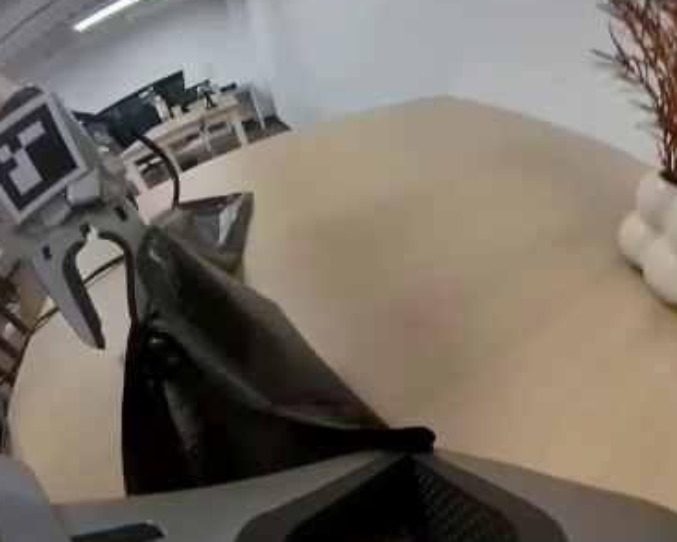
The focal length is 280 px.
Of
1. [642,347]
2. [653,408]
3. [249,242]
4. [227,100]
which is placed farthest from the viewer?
[227,100]

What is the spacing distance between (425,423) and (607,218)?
288 millimetres

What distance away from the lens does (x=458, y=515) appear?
5.9cm

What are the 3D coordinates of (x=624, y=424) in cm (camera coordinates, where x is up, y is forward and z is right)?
(-8.3, 8.5, 15.1)

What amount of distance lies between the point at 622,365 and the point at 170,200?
61.8cm

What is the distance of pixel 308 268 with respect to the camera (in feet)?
0.812

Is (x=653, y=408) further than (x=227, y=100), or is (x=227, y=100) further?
(x=227, y=100)

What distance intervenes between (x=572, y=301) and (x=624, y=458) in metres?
0.113

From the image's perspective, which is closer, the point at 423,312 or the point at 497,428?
the point at 497,428

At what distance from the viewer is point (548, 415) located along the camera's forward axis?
0.107 metres

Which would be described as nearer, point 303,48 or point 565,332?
point 565,332

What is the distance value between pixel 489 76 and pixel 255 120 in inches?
159.43

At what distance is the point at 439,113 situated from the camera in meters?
0.565

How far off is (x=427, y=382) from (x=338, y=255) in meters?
0.140

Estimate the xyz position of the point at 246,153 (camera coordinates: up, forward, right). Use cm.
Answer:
(23.9, 56.5, -19.4)

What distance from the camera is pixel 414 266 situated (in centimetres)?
21.8

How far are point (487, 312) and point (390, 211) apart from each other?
0.518 feet

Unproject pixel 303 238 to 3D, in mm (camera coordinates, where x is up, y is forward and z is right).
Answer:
(32, 284, -35)

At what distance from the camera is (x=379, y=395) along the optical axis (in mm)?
147

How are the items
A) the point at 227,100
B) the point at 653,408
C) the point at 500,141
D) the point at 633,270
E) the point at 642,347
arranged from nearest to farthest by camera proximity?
the point at 653,408 < the point at 642,347 < the point at 633,270 < the point at 500,141 < the point at 227,100

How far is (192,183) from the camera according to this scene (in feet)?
1.686

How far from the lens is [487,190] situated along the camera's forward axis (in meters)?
0.283

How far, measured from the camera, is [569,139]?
37.8cm
